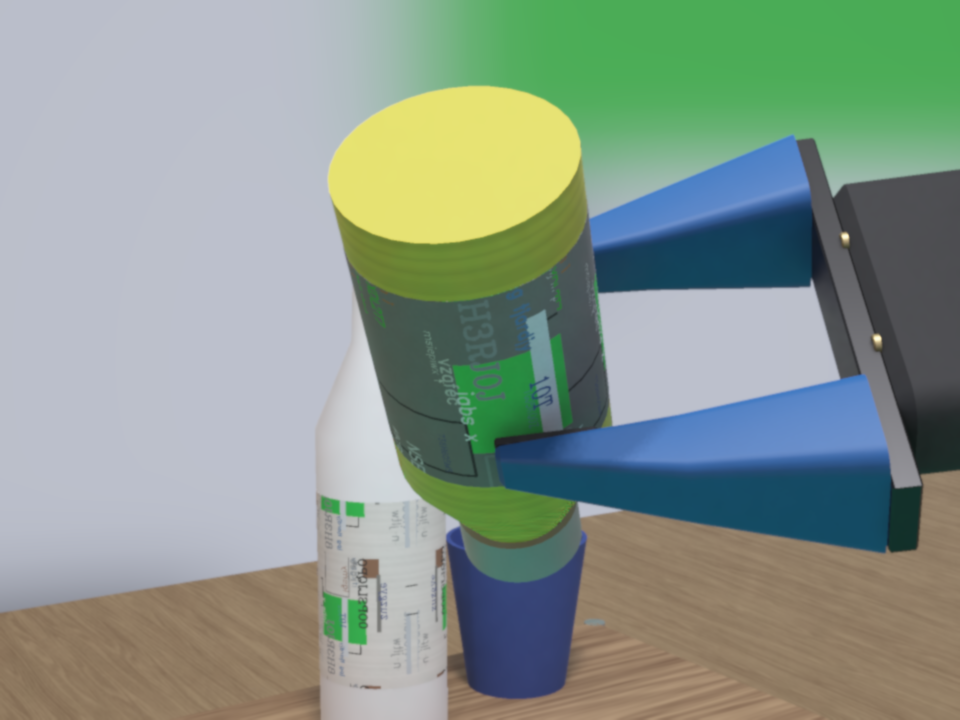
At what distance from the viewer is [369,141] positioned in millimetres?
328

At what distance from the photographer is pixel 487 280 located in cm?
30.9

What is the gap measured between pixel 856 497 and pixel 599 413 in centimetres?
6.5

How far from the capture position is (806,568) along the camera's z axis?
4.602m

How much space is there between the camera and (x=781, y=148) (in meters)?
0.379

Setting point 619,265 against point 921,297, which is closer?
point 921,297

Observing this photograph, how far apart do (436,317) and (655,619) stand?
12.846 ft

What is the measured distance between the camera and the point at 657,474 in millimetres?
322

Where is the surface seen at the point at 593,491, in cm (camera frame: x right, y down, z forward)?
(2.4, 2.7, 33.2)

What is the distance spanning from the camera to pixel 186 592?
173.22 inches

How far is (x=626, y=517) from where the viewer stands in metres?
5.199

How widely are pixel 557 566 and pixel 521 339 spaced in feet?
0.291

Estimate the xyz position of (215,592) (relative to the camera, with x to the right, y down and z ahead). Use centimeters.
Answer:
(-73.3, 64.5, 439.8)

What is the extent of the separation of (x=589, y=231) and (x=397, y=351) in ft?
0.154

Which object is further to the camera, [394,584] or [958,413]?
[394,584]

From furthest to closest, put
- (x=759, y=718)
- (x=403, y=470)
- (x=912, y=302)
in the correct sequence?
(x=759, y=718), (x=403, y=470), (x=912, y=302)

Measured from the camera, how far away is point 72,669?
12.428 ft

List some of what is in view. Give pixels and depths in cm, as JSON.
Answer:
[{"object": "bottle", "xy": [476, 303], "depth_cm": 31.2}]
